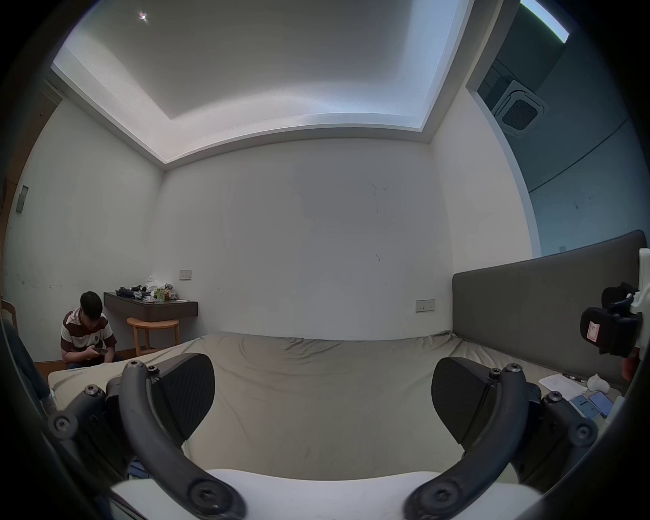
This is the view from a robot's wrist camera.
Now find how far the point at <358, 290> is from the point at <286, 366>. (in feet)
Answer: Approximately 2.6 feet.
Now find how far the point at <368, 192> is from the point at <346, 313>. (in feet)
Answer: Approximately 3.4 feet.
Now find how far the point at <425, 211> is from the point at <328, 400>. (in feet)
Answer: Approximately 5.2 feet.
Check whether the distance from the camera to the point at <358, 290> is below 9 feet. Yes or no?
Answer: Yes.
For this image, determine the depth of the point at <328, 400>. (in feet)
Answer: Approximately 1.9 feet.
